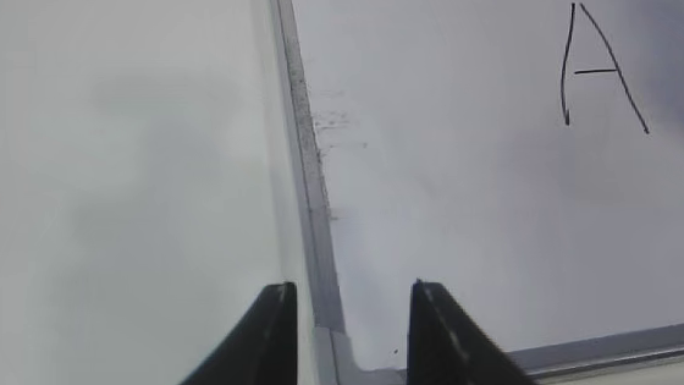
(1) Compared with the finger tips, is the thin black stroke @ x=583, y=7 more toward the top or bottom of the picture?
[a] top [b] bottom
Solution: [a]
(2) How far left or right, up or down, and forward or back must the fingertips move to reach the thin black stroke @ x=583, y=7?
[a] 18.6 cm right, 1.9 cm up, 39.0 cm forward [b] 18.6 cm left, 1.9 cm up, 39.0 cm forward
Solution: [a]
